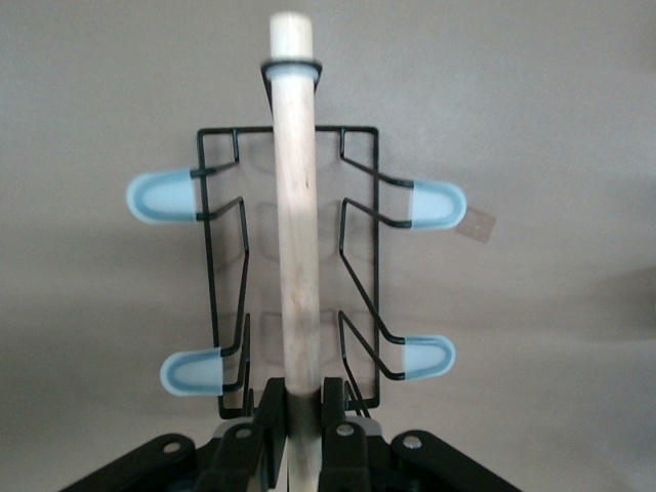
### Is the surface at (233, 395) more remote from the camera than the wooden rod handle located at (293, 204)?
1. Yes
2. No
1

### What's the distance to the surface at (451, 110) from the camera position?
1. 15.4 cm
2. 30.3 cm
2

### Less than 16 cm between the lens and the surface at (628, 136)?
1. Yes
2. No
2

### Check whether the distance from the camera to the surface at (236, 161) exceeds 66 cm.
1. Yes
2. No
2

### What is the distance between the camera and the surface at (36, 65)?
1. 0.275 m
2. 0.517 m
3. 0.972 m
1

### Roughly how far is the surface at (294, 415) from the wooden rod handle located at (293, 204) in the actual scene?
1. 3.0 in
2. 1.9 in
1

